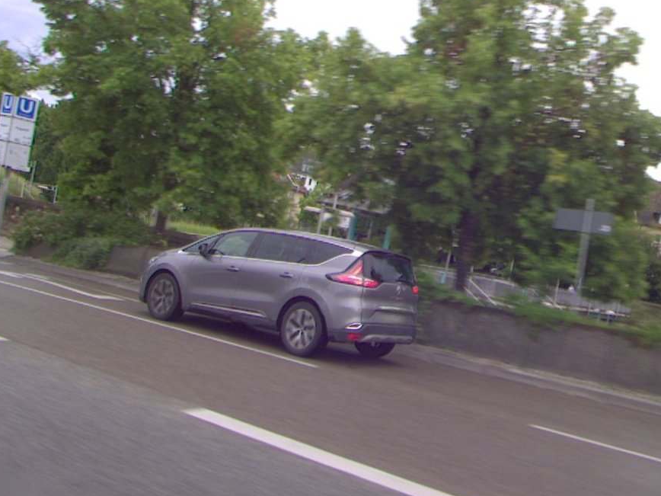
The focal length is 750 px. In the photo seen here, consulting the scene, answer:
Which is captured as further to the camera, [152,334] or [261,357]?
[152,334]

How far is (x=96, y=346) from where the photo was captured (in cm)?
867

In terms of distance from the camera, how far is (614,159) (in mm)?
14234

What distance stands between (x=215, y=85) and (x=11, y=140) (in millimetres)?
9762

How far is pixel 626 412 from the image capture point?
9487mm

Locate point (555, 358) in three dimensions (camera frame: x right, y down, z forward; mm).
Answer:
(3564, 1687, 11546)

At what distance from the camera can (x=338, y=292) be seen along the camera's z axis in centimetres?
999

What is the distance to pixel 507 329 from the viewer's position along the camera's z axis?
1215cm

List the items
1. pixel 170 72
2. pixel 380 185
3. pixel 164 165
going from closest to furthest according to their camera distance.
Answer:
1. pixel 380 185
2. pixel 164 165
3. pixel 170 72

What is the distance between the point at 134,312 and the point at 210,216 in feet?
23.6

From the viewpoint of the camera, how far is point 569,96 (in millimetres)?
13072

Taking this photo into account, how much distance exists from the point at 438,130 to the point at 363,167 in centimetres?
187

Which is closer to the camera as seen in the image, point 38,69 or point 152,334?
point 152,334

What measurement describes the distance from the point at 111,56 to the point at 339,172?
7.41 metres

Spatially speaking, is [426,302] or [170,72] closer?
[426,302]

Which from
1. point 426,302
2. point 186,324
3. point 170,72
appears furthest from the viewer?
point 170,72

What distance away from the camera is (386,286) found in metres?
9.82

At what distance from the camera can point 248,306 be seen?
11.0 m

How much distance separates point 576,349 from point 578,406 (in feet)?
6.29

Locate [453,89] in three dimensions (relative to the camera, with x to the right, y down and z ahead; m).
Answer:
(2.30, -2.84, 13.80)

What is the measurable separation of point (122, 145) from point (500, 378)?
1361 centimetres

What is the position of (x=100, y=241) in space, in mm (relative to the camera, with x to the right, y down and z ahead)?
(-5592, -166, 19702)

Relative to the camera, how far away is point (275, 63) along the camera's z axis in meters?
18.9
